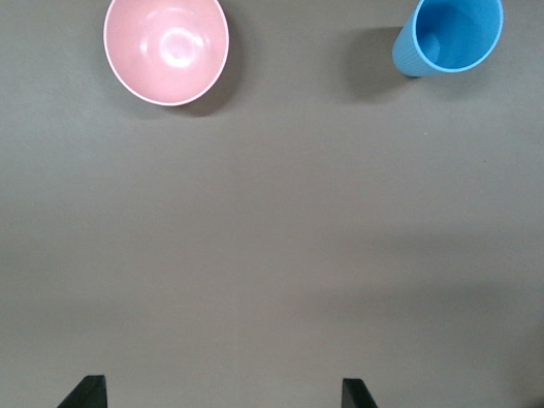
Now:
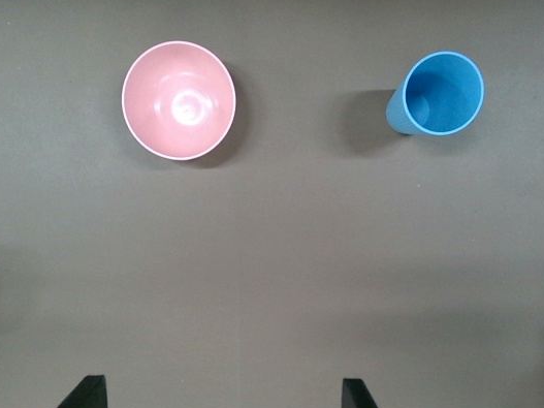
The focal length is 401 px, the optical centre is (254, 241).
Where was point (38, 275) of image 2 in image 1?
[25, 233]
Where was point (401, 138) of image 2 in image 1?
[408, 82]
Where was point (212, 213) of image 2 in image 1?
[205, 165]
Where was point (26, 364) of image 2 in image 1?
[17, 325]
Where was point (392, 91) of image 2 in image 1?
[399, 28]
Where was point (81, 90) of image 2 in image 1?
[59, 30]
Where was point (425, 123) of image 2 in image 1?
[436, 61]
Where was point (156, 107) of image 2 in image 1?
[142, 48]
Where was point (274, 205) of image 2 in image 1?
[271, 155]
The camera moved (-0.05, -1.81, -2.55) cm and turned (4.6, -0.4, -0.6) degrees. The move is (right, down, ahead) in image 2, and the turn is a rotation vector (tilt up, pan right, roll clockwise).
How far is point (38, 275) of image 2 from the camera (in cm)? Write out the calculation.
Same point in image 1: (25, 233)
Lens distortion: small
Without the rotation = (25, 233) rotated by (-4.6, 0.4, 0.6) degrees = (28, 263)
Disparity in y = 263 - 275 = -12 px
Pixels from centre = 263 - 241 = 22 px
Depth = (focal length * move down - pixels from centre * move ahead) / disparity = (401 * (-1.81) - 22 * (-2.55)) / (-12) = (-725.81 - (-56.1)) / (-12) = -669.71 / (-12) = 55.8 cm
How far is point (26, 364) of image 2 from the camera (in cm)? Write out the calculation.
Same point in image 1: (17, 325)
Lens distortion: small
Without the rotation = (17, 325) rotated by (-4.6, 0.4, 0.6) degrees = (15, 356)
Disparity in x = 15 - 26 = -11 px
Pixels from centre = 15 - 254 = -239 px
Depth = (focal length * move right - pixels from centre * move ahead) / disparity = (401 * (-0.05) - (-239) * (-2.55)) / (-11) = (-20.05 - 609.45) / (-11) = -629.5 / (-11) = 57.2 cm
